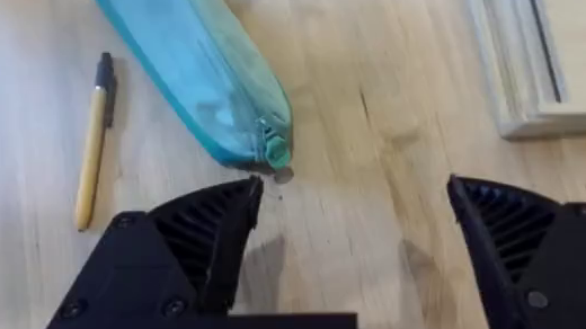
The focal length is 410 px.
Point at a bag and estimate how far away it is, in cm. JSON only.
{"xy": [186, 63], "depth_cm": 31.1}
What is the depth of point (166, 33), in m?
0.314
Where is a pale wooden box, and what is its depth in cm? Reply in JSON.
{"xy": [547, 51], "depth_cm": 38.3}
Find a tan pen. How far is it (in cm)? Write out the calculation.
Pixel: (94, 147)
Opposite edges: (84, 229), (109, 53)
Size in the image = √((109 - 84)² + (229 - 53)²) = 178 px
True size ≈ 14.9 cm
Depth = focal length · true size / size in the image = 410 · 14.9 / 178 = 34.3 cm
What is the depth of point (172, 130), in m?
0.348
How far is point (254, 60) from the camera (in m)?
0.322
